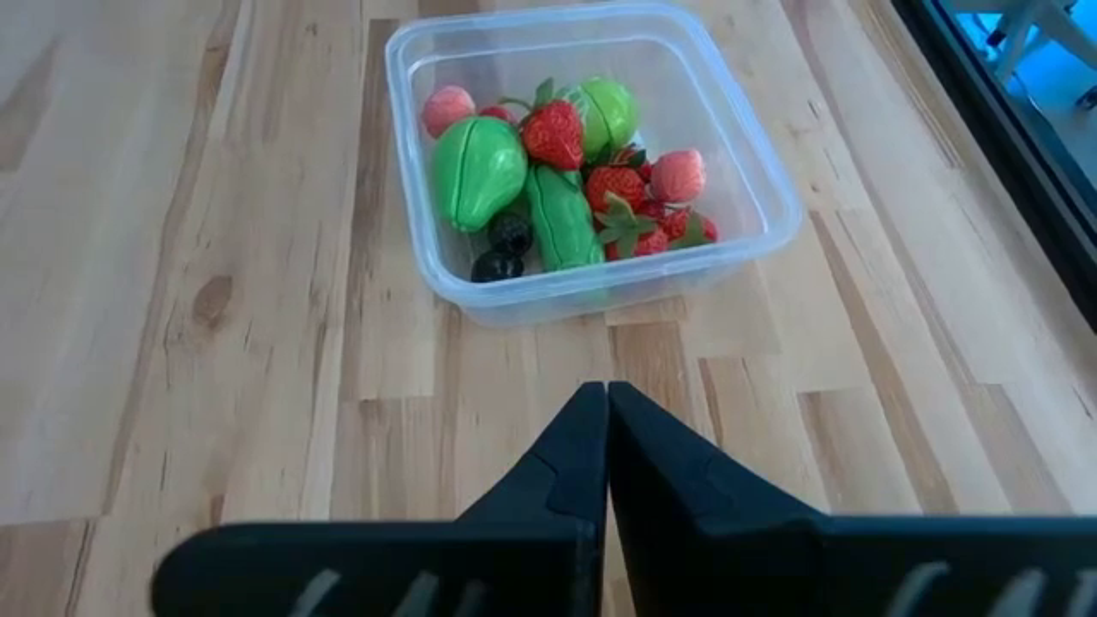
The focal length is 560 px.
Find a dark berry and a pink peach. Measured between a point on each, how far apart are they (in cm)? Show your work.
Dark berry: at (497, 266), depth ≈ 29.1 cm
Pink peach: at (679, 165), depth ≈ 29.2 cm
Offset in the image plane ≈ 10.9 cm
Depth offset = 29.2 − 29.1 = 0.1 cm
Distance = √(offset in the image plane² + depth offset²) = √(10.9² + 0.1²) = 10.9 cm
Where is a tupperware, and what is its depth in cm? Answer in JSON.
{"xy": [638, 43], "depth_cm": 32.2}
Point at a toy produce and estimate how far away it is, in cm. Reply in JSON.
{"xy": [554, 160], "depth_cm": 29.0}
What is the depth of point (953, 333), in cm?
30.8
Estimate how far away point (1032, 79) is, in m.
2.013
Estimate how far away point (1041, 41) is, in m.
2.097
